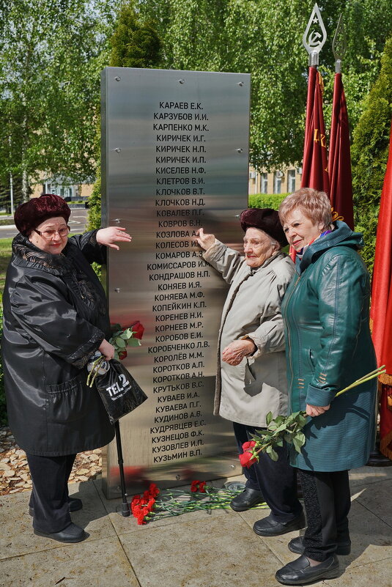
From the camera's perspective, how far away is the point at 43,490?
3250 mm

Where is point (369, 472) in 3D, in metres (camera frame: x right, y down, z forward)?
(1.22, 1.25, 4.18)

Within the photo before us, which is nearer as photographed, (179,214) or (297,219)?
(297,219)

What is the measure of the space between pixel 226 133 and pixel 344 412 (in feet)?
6.38

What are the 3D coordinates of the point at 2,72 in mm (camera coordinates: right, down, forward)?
(-4656, -5326, 14320)

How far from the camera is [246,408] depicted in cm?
342

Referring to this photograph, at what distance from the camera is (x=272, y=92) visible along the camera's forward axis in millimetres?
15930

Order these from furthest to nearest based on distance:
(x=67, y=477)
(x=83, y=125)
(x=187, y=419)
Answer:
(x=83, y=125), (x=187, y=419), (x=67, y=477)

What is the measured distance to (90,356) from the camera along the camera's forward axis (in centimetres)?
306

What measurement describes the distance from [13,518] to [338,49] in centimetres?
395

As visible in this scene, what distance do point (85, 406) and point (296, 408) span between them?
112 centimetres

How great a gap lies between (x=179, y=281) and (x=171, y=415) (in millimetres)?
894

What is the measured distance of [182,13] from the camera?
16625 millimetres

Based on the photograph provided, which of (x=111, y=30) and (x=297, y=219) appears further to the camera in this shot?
(x=111, y=30)

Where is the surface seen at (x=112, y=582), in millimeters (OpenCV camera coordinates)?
(-411, 1424, 2928)

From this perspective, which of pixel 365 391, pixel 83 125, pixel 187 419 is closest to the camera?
pixel 365 391

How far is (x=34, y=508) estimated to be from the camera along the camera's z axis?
3.45 m

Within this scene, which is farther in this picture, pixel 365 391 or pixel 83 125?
pixel 83 125

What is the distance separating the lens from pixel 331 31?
62.5ft

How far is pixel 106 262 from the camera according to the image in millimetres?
3598

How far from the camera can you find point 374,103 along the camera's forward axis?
4875 millimetres

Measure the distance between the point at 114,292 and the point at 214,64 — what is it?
13775 millimetres

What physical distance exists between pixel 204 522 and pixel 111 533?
0.55m
